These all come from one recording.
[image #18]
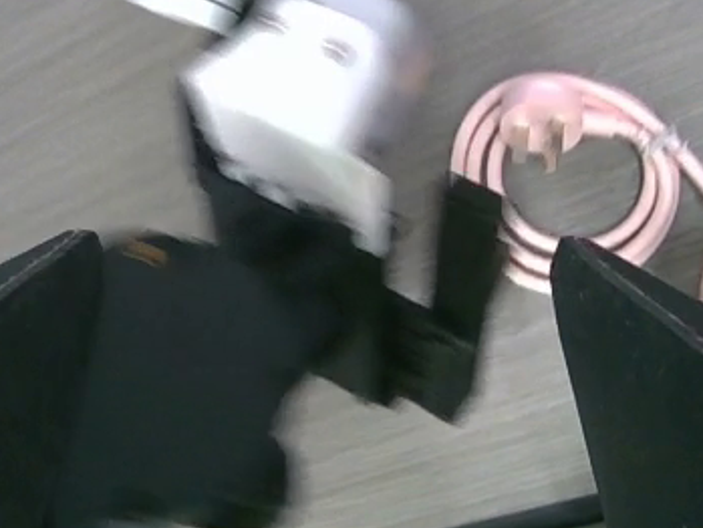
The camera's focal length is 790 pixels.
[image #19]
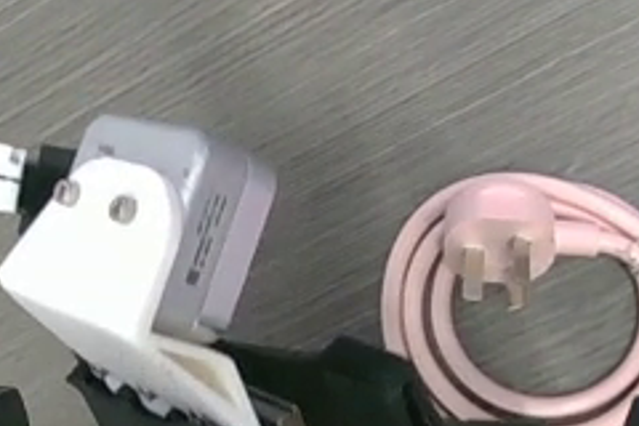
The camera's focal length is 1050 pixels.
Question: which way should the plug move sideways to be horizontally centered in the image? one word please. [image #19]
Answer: left

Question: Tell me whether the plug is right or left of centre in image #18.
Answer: right

